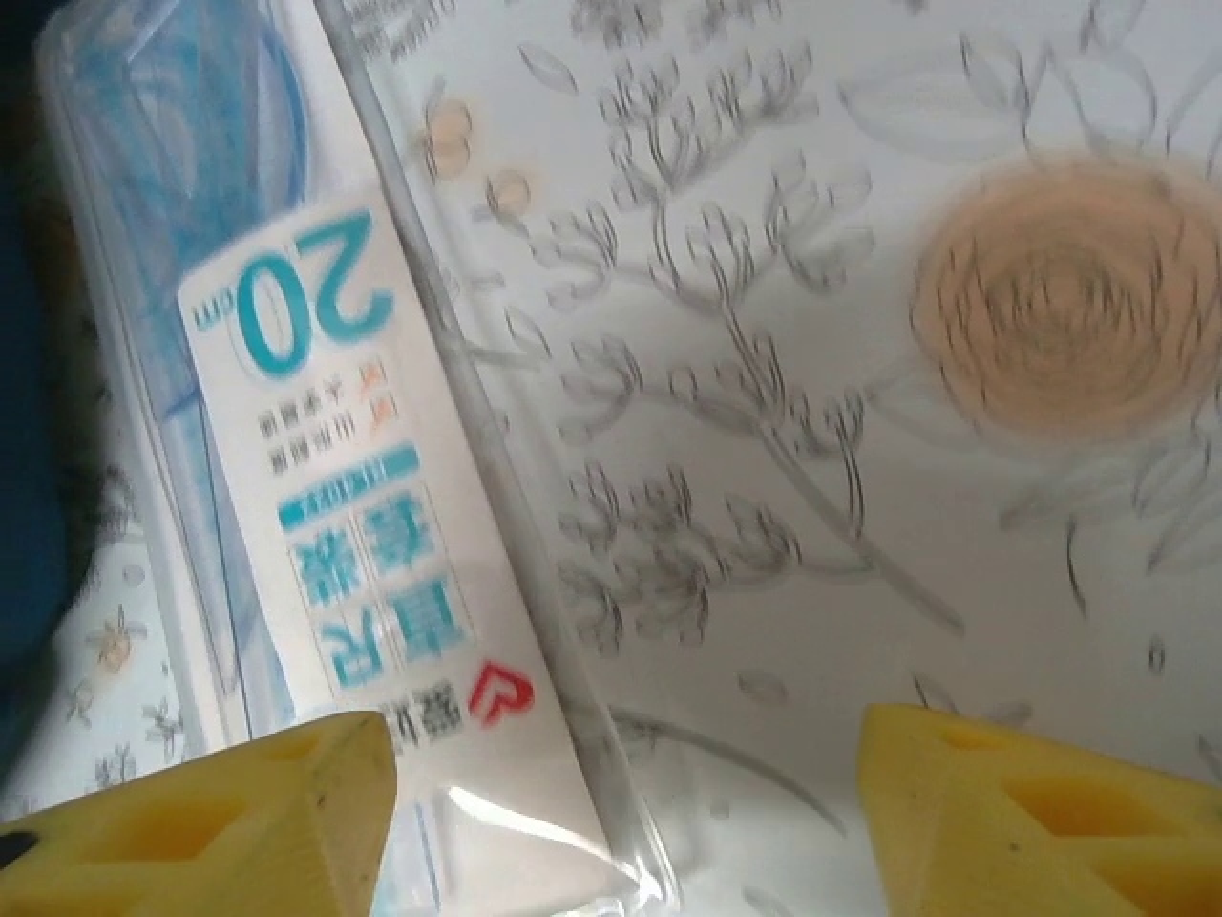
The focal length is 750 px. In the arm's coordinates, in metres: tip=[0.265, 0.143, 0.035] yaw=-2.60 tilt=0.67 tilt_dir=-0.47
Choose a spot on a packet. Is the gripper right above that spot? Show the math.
Packet: pixel (361, 499)
Spot straight below the gripper: (682, 705)
Gap right in the image ≈ -0.060 m
Gap up in the image ≈ 0.034 m
Image right, in the arm's axes = (cos(yaw), sin(yaw)) = (cos(-2.60), sin(-2.60)) = (-0.857, -0.516)
Image up, in the arm's axes = (-sin(yaw), cos(yaw)) = (0.516, -0.857)
Move = gap right × image right + gap up × image up = -0.060 × (-0.857, -0.516) + 0.034 × (0.516, -0.857) = (0.069, 0.002) m
New position = tip + move = (0.265, 0.143) + (0.069, 0.002) = (0.334, 0.145) m
Length of the move = √(0.069² + 0.002²) = 0.069 m
Lined up (within 0.02 m)? 0.069 ≥ 0.02, so no
